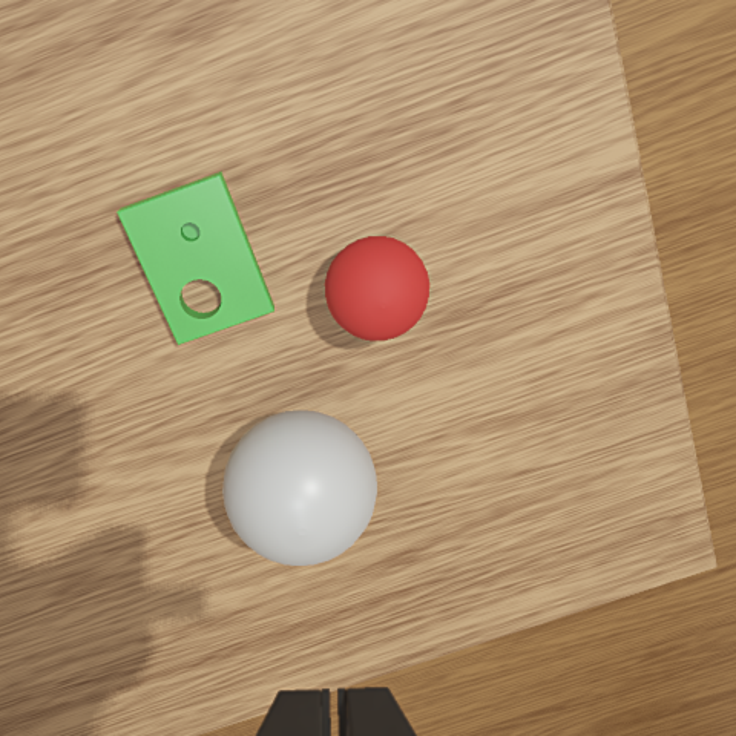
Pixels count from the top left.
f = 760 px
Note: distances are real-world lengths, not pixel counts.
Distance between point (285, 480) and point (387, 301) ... 8 cm
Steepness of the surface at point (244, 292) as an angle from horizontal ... 0 degrees
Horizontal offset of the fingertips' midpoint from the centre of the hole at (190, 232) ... 4 cm
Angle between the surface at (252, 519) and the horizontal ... 38 degrees
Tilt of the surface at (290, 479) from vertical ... 53 degrees
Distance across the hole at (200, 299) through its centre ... 2 cm
